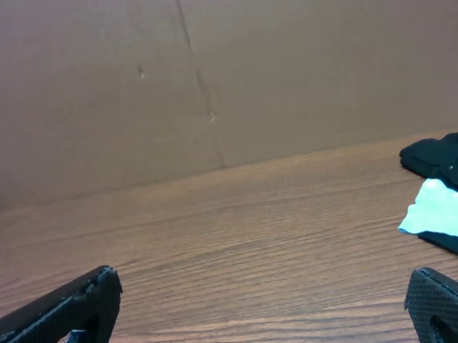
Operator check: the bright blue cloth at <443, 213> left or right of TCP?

right

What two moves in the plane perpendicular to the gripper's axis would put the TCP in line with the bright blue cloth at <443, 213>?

right 0.209 m / down 0.125 m

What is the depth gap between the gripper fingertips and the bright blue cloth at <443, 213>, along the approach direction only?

0.237 m

